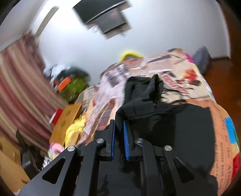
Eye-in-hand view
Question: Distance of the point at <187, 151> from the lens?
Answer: It's roughly 16.2 cm from the lens.

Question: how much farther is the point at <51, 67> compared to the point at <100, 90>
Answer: The point at <51, 67> is farther by 97.1 cm.

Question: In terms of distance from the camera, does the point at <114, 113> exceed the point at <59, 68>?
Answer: no

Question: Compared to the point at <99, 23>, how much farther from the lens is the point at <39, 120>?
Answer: 19.6 cm, approximately.

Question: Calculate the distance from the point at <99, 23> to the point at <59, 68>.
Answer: Roughly 109.7 cm in a straight line.

